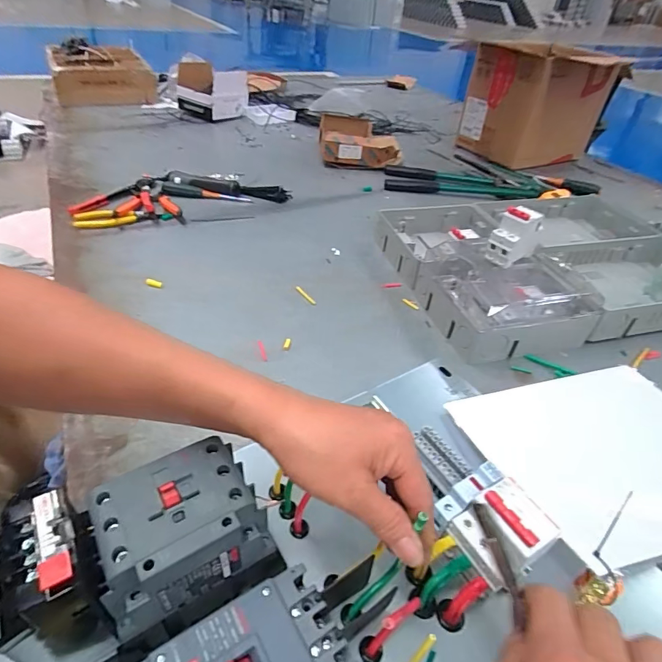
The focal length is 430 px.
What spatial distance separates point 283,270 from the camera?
72.3cm

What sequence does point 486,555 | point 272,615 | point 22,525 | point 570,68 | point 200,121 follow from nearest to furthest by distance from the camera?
point 22,525 → point 272,615 → point 486,555 → point 570,68 → point 200,121

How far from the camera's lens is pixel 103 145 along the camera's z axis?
1.067 meters

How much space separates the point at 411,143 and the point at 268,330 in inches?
37.57

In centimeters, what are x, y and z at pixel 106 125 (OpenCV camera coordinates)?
(-61.3, -56.1, 118.6)

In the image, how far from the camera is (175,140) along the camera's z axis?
112.9cm

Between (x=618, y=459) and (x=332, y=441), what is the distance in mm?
384

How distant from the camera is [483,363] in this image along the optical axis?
1.922 ft

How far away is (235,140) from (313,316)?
31.05 inches

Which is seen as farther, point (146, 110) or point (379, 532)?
point (146, 110)

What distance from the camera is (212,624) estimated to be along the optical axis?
0.270 m

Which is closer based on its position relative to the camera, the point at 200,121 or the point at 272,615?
the point at 272,615

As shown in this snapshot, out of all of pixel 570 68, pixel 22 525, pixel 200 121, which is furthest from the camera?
pixel 200 121

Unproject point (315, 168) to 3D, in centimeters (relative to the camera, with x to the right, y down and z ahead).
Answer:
(-3.8, -40.7, 108.7)

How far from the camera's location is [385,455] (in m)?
0.286

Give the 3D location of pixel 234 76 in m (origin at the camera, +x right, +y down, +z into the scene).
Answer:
(-0.290, -0.763, 1.301)

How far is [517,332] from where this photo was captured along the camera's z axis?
0.568 metres

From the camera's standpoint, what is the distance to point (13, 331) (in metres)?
0.267

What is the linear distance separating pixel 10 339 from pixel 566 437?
53.8cm

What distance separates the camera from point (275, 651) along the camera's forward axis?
10.33 inches

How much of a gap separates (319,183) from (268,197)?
0.166m

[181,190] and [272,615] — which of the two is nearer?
[272,615]

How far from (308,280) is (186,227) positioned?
275 mm
